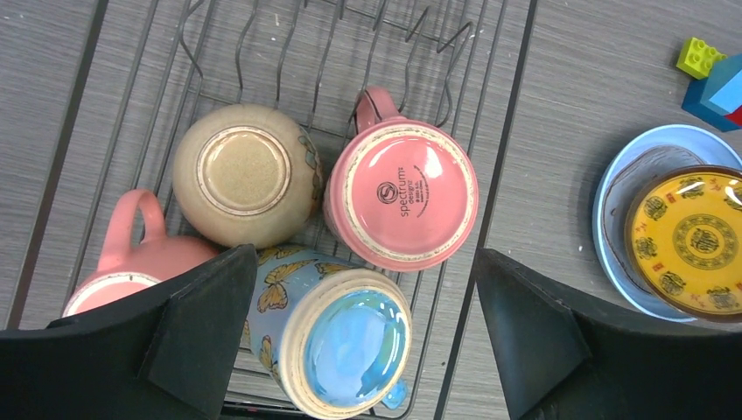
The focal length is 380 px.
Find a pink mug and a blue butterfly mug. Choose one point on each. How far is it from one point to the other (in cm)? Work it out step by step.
Pink mug: at (407, 205), depth ≈ 21.1 cm
Blue butterfly mug: at (350, 346), depth ≈ 20.0 cm
Difference across the image ≈ 8.1 cm
Depth difference = 21.1 - 20.0 = 1.1 cm
Distance = sqrt(difference across the image^2 + depth difference^2) = sqrt(8.1^2 + 1.1^2) = 8.2 cm
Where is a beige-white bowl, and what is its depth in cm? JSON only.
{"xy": [245, 175], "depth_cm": 24.3}
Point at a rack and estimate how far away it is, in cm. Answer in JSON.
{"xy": [505, 131], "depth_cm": 37.2}
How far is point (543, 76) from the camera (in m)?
0.382
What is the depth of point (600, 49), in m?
0.395
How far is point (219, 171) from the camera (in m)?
0.240
